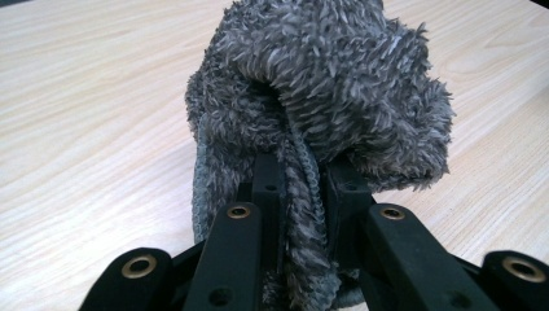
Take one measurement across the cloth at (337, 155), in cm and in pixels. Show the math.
Actual span ≈ 8.6 cm
Edges: (197, 155), (447, 155)
Span in pixels = 447 - 197 = 250 px
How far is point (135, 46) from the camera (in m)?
0.287
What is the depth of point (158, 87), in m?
0.255
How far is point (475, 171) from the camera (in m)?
0.220
